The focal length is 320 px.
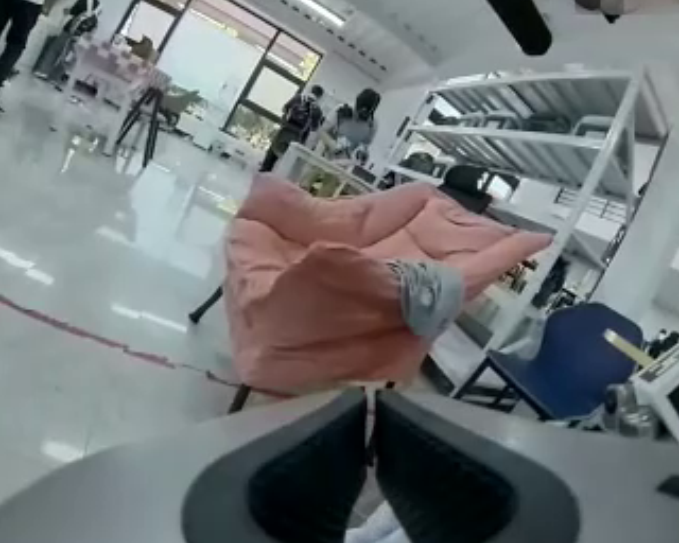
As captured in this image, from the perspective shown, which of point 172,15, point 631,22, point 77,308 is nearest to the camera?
point 77,308

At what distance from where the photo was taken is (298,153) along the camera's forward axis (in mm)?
2077

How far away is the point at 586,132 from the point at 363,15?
3476mm

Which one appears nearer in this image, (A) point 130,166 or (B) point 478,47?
(A) point 130,166

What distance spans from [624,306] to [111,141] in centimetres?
350.5

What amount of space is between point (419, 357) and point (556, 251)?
84.8 centimetres

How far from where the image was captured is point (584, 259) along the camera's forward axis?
4.917 ft

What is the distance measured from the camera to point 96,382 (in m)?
0.714

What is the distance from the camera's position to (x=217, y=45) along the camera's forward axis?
3.883 metres

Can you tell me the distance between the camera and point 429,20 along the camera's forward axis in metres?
3.035

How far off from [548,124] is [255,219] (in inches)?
68.08

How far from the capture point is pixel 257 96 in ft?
13.865

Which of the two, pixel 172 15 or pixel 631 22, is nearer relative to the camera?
pixel 631 22

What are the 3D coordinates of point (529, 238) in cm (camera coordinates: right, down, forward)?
(52.0, -8.0, 78.3)

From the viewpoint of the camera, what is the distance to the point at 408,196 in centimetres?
117.3

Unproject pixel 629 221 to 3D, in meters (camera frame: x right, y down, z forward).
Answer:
(1.516, -0.218, 1.280)

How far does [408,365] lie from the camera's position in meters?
0.835

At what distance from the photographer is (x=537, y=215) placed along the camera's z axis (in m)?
1.313

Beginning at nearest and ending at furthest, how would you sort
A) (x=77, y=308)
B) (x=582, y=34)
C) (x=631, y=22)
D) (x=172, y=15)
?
(x=77, y=308) → (x=631, y=22) → (x=582, y=34) → (x=172, y=15)

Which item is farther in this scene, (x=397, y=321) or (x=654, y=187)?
(x=654, y=187)

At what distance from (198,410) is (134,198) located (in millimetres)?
1607

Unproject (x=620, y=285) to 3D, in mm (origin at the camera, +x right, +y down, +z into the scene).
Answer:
(1372, 110, 1243)

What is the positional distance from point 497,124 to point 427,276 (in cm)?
182.3
